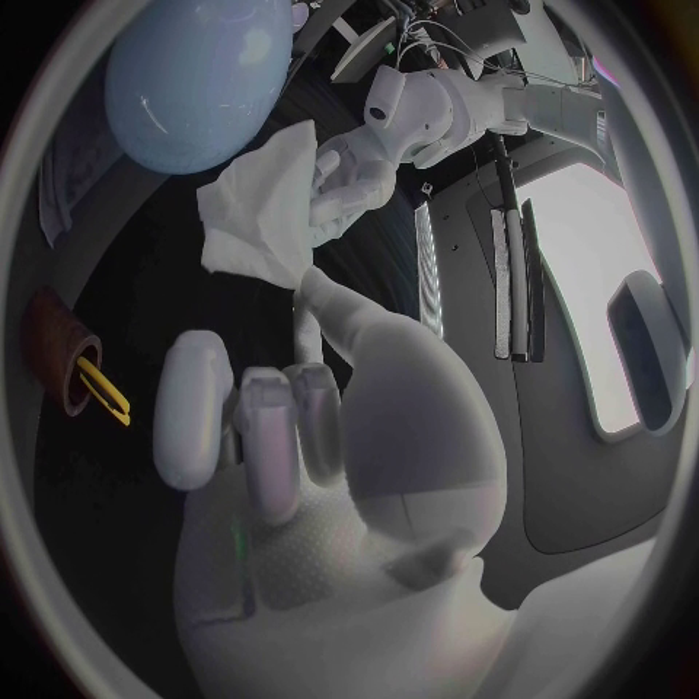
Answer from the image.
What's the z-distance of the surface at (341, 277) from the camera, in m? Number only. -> 1.03
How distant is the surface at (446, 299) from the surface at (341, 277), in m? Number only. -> 1.21
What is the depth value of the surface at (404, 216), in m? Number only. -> 2.11
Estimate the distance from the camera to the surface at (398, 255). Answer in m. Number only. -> 1.70
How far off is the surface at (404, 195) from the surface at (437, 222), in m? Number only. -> 0.57
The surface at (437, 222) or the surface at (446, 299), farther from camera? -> surface at (437, 222)
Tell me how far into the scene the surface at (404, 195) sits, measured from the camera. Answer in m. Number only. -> 2.36
